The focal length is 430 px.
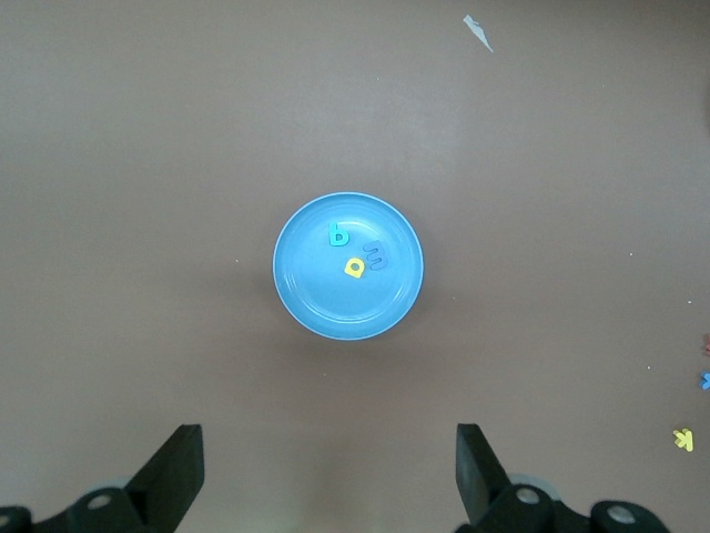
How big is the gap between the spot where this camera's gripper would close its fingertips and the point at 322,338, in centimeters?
44.6

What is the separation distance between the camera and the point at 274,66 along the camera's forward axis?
54.5 cm

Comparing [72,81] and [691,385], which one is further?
[691,385]

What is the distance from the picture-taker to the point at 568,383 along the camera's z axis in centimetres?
61.7

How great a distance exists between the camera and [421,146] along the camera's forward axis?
560 mm

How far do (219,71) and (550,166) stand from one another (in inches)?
17.59

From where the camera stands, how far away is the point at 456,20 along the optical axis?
0.533 metres

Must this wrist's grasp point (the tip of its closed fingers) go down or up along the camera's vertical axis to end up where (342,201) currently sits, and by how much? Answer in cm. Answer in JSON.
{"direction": "up", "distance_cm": 15.3}

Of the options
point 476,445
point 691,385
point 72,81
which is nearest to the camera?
point 476,445

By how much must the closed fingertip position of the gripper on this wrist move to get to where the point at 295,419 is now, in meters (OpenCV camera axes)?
(-0.082, 0.155, 0.467)

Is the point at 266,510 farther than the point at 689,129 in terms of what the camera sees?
Yes

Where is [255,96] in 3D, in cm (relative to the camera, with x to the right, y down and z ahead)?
(-13.2, -22.5, 55.1)

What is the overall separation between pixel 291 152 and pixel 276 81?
90 millimetres

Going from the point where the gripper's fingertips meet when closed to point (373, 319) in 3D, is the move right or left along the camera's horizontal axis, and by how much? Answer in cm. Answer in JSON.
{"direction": "right", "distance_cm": 3.0}

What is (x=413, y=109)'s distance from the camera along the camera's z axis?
55.2 centimetres

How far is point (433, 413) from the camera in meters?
0.627

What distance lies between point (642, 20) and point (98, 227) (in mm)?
753

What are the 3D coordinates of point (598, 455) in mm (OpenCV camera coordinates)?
(359, 276, 637)

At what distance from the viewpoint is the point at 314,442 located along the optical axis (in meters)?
0.638

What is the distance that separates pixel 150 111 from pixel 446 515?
719 mm

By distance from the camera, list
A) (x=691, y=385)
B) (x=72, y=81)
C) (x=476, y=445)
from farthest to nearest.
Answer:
(x=691, y=385) → (x=72, y=81) → (x=476, y=445)

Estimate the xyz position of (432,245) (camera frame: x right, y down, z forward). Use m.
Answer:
(0.100, -0.034, 0.583)

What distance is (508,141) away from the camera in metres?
0.558

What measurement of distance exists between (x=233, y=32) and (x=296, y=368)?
45.1 cm

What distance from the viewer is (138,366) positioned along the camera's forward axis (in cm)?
61.8

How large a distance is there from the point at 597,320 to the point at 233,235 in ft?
1.700

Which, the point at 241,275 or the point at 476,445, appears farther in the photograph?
the point at 241,275
